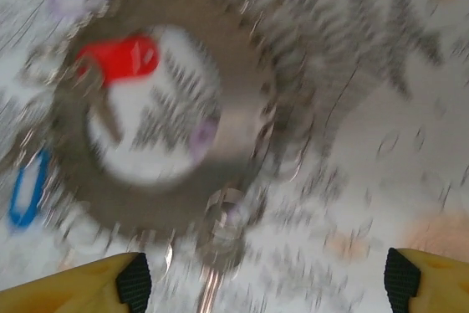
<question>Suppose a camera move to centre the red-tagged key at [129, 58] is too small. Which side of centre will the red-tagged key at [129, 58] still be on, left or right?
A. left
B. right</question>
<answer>A.</answer>
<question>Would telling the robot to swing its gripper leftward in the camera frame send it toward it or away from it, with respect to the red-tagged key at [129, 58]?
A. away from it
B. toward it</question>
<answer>B.</answer>
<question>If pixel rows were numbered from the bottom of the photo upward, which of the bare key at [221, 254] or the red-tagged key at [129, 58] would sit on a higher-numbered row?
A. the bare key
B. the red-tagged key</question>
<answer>B.</answer>
